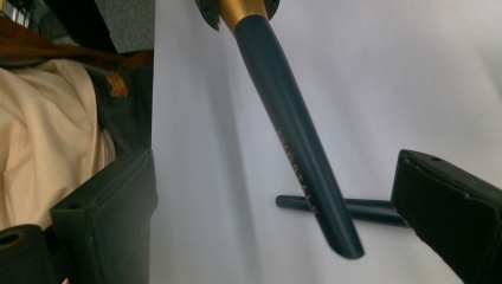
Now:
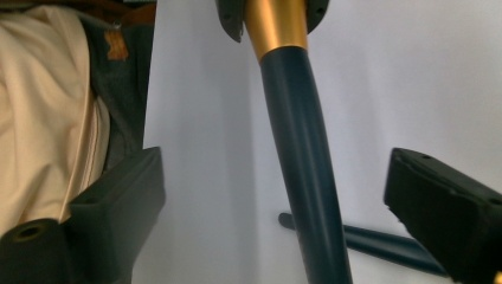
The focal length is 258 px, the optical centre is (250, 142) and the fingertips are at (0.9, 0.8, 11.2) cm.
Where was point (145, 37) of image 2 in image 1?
[141, 76]
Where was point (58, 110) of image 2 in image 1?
[71, 142]
